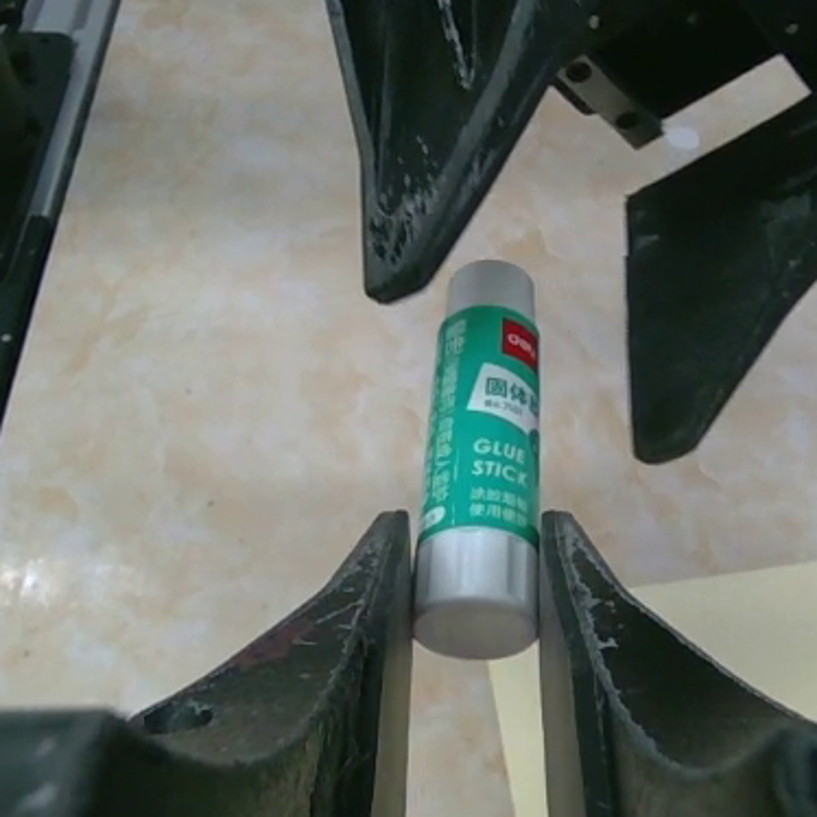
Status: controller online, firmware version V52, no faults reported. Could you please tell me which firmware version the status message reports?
V52
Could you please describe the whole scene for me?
A green glue stick with pale grey ends is held between two dark gripper fingers. Below it is a shiny, cream and tan marbled surface, with a pale yellow sheet or panel at the lower right. More dark, scuffed mechanical parts reach in from the top and the left edge.
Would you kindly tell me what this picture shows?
It shows a gripper holding a green Deli glue stick above a cream-coloured marbled surface.
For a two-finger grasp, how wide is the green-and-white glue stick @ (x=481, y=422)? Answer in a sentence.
That'd be about 0.018 m.
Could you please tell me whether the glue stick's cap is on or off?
The cap is on.
